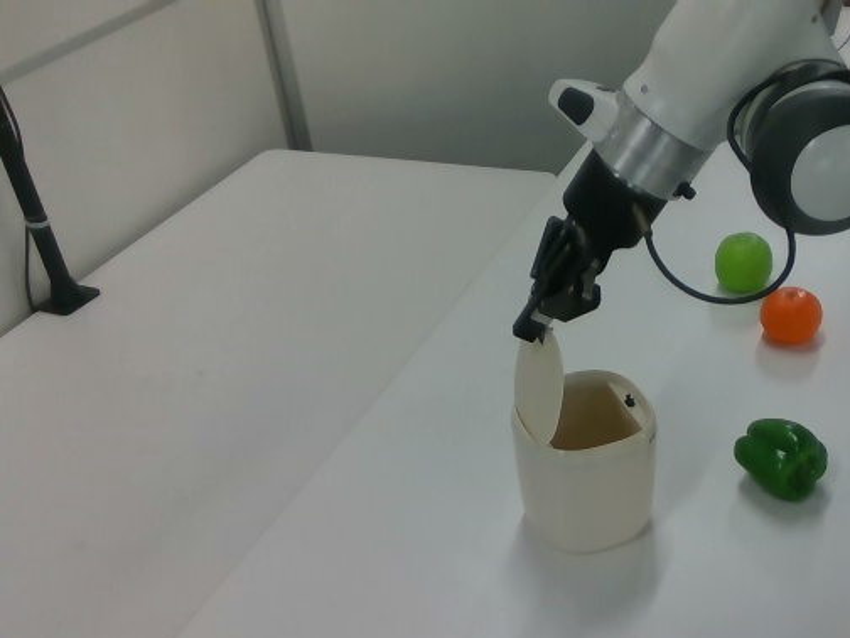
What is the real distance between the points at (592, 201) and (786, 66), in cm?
17.4
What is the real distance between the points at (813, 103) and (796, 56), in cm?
8.7
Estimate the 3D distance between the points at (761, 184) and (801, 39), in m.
0.12
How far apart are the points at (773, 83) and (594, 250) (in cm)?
18.3
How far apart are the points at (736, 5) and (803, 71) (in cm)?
7.0
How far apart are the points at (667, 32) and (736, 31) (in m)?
0.05
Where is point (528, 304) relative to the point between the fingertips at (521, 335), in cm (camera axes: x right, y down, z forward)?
0.6, -2.5, -1.9
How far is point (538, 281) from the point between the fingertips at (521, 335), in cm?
5.4
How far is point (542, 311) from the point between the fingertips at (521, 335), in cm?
5.8
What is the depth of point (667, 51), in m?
0.74
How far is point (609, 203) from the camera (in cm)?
80.2
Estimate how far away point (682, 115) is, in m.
0.76
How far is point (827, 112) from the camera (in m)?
0.68
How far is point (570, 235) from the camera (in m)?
0.86
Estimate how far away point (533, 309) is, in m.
0.89
